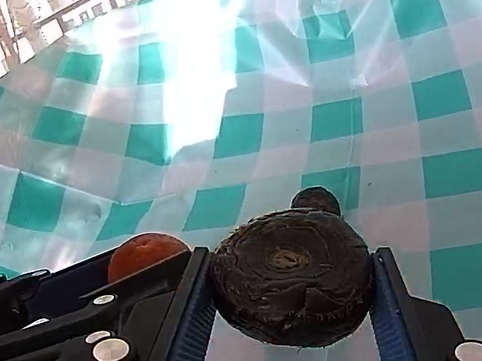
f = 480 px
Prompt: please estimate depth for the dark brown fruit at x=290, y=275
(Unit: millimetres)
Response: 105 millimetres

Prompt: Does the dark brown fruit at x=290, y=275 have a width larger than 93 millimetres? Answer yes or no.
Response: no

